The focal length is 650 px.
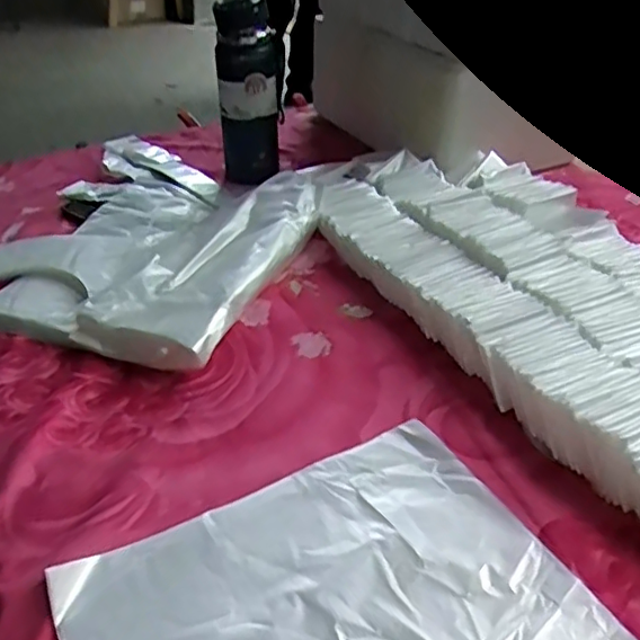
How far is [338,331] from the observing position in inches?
25.96

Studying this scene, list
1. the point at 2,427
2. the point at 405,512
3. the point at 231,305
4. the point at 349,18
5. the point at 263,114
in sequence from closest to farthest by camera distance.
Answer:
the point at 405,512 < the point at 2,427 < the point at 231,305 < the point at 263,114 < the point at 349,18

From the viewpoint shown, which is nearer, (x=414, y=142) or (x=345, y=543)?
(x=345, y=543)

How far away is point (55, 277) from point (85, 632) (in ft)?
1.304

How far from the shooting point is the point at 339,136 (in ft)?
3.567

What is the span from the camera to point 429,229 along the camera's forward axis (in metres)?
0.728

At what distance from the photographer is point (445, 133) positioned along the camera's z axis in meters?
0.834

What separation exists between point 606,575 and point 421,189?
19.59 inches

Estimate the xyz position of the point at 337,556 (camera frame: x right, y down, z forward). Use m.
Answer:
(0.012, 0.163, 0.451)

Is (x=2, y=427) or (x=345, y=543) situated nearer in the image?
(x=345, y=543)

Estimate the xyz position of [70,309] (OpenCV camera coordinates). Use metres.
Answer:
(-0.248, -0.011, 0.641)

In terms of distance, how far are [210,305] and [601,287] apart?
1.252 ft

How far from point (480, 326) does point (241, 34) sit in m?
0.463

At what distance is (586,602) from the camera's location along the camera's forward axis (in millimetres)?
426

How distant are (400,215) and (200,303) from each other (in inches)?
10.96

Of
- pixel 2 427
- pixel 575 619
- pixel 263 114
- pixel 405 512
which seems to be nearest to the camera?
pixel 575 619

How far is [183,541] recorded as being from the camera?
0.459m

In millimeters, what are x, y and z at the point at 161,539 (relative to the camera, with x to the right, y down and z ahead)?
(-113, 156, 461)

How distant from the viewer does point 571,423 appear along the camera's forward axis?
50.8 centimetres

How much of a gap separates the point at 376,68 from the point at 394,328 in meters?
0.455

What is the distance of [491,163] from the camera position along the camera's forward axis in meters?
0.832

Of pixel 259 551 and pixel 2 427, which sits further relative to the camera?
pixel 2 427

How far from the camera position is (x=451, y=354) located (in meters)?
0.626
